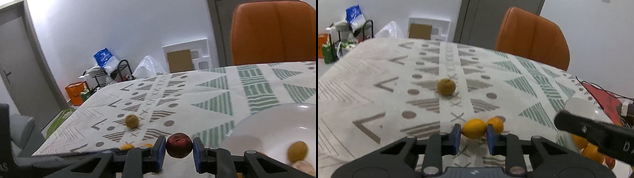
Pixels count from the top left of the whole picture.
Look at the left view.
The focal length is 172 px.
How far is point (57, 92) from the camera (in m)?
2.15
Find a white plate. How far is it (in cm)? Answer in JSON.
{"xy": [267, 122], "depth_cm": 19.7}
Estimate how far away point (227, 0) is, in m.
1.29
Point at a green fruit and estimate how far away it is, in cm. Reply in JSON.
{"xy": [297, 150], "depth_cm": 15.3}
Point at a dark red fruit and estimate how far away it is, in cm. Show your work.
Position in the image: (178, 145)
Opposite edges: (179, 132), (179, 158)
Apparent span = 158 - 132 = 26 px
True span ≈ 1.9 cm
Distance = focal length · true span / apparent span = 172 · 1.9 / 26 = 12.6 cm
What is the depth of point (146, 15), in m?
1.54
